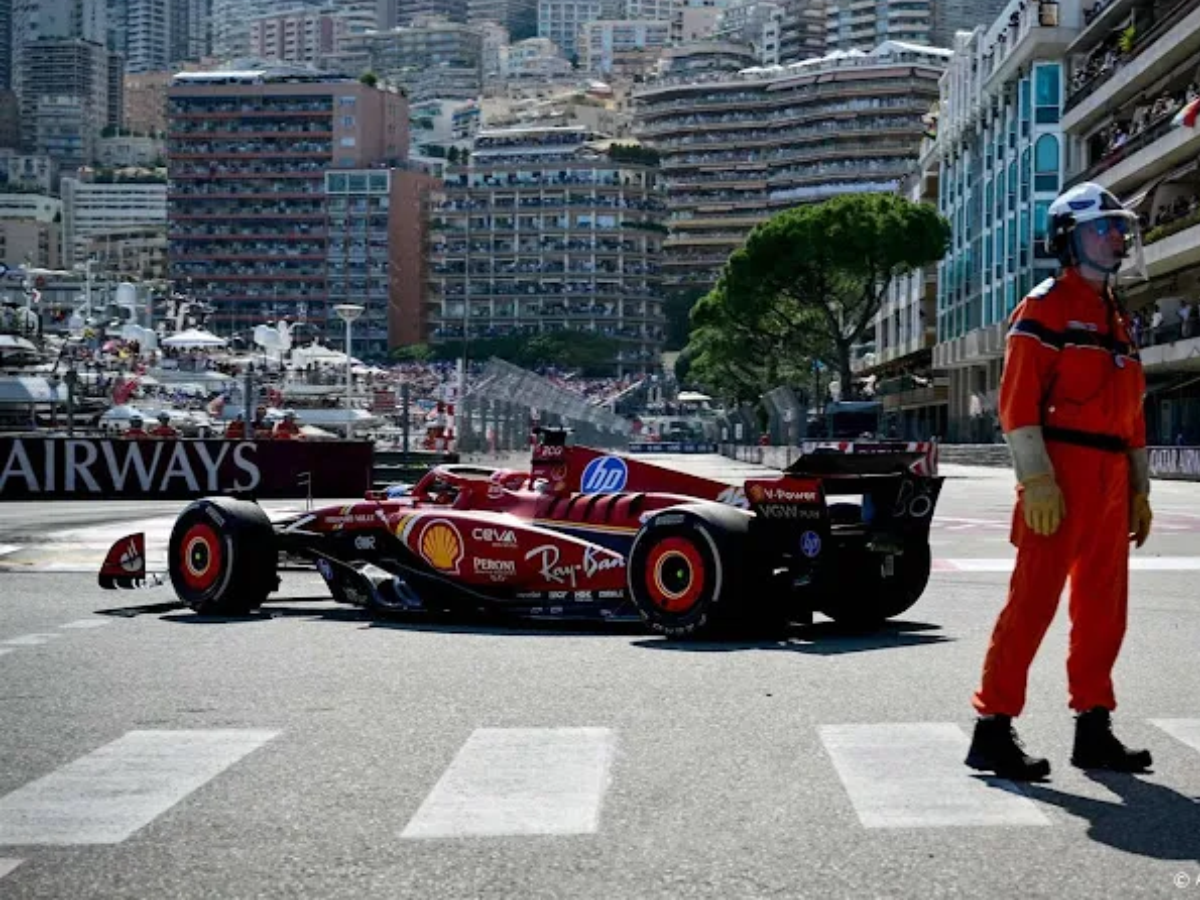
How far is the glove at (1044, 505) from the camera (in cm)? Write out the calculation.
Endpoints: (1042, 475), (1042, 535)
Physical span ≈ 19.9 cm
Span in pixels = 535 − 475 = 60 px
Focal length ≈ 1970 px
Depth = focal length × physical span / span in pixels = 1970 × 19.9 / 60 = 653.4 cm
